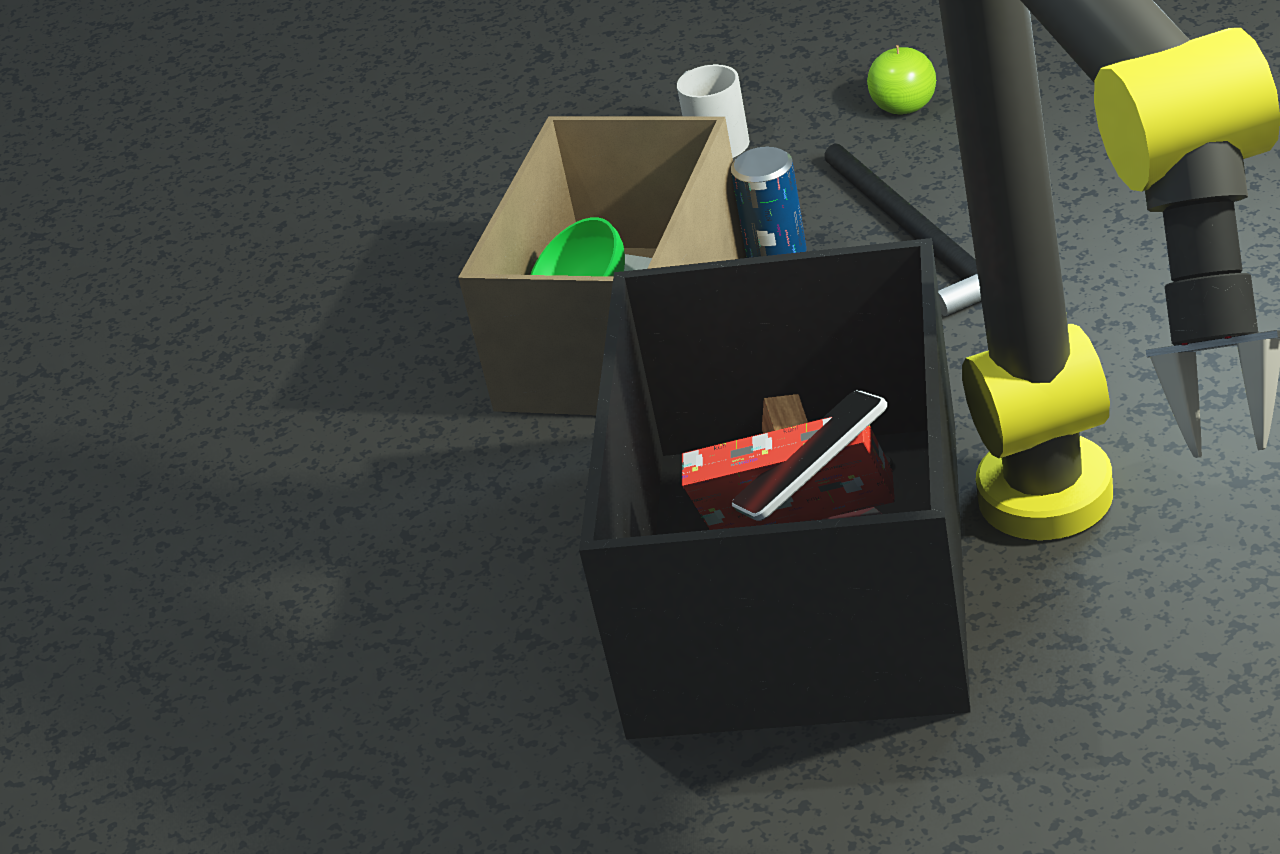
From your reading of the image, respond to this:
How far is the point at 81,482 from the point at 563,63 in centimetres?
88.4

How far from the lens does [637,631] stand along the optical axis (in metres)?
2.131

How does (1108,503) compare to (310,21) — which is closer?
(1108,503)

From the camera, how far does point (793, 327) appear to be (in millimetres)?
2405

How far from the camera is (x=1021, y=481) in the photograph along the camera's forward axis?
2.316 meters

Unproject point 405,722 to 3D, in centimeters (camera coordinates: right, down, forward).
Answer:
(-21.1, 26.6, 227.8)

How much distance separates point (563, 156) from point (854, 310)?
0.506 m

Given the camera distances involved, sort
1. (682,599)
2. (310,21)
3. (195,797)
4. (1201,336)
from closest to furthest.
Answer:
(1201,336) → (682,599) → (195,797) → (310,21)

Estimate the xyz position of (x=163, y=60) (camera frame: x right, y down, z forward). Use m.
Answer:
(-0.635, -0.488, 3.375)

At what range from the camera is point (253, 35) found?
11.112 ft

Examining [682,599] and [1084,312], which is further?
[1084,312]

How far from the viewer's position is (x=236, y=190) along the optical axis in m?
3.073

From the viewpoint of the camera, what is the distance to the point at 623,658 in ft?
7.060

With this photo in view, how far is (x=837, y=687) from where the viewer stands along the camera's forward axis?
215.7 cm

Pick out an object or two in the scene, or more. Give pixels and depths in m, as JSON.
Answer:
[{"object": "mug", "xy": [715, 99], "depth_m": 2.884}, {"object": "box", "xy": [816, 499], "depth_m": 2.252}]

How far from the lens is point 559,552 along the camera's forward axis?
7.966 ft

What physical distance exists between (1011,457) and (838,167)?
2.098 ft

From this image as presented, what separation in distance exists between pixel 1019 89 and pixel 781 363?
44.3 cm
